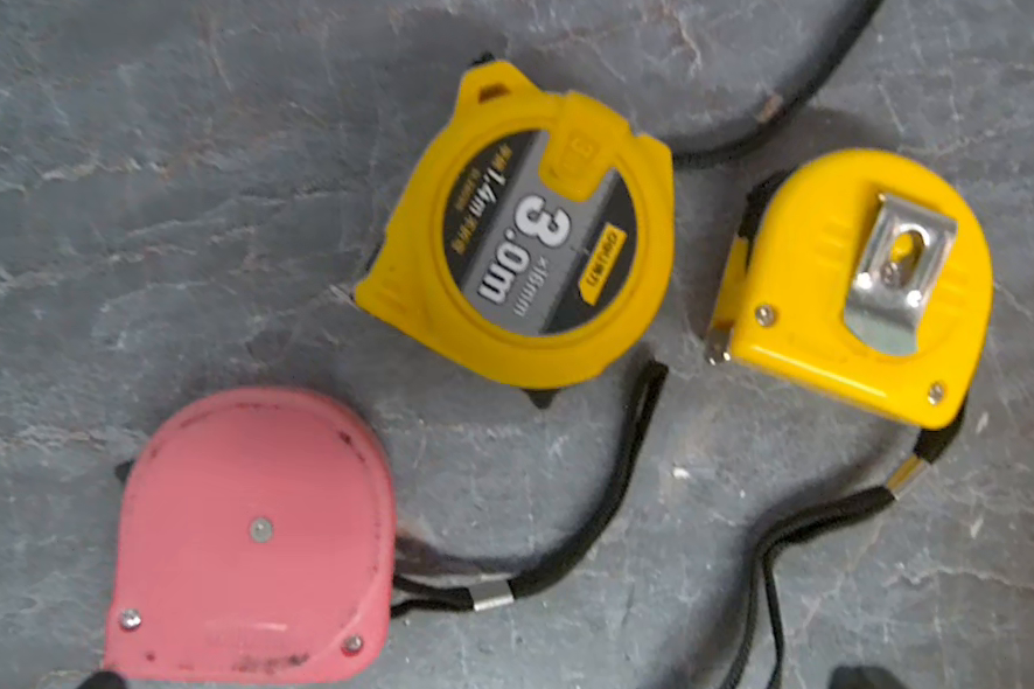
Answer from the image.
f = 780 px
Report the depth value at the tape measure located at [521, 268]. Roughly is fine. about 6 in
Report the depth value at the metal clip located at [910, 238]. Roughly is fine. about 7 in
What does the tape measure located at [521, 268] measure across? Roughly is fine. about 2 in
